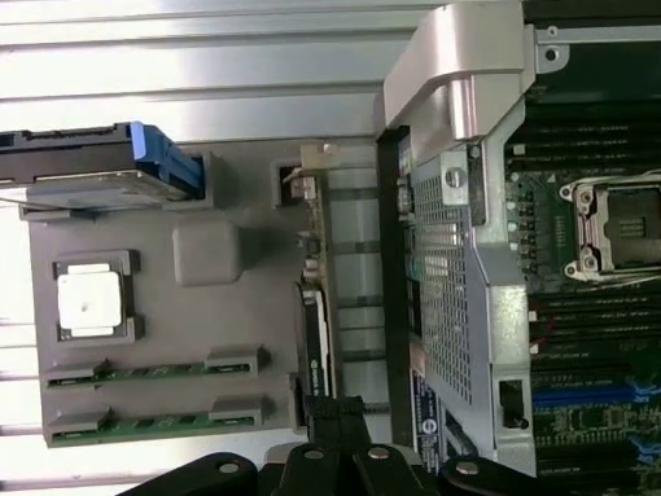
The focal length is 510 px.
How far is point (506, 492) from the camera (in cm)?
9.2
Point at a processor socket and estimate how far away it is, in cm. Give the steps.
Position in the image: (631, 218)
Endpoints: (627, 176), (633, 278)
Apparent span = √((633 − 627)² + (278 − 176)²) = 102 px
Physical span ≈ 7.3 cm
Depth = focal length × physical span ÷ apparent span = 510 × 7.3 ÷ 102 = 36.5 cm
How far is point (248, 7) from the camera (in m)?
0.381
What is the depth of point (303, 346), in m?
0.306
